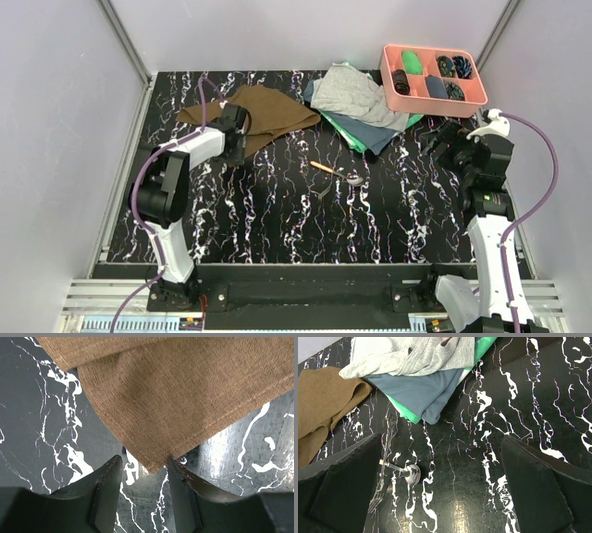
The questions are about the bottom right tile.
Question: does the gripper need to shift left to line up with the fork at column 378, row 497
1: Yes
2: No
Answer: 1: Yes

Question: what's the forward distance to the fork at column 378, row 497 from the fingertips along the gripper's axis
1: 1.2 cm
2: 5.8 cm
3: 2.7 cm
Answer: 2: 5.8 cm

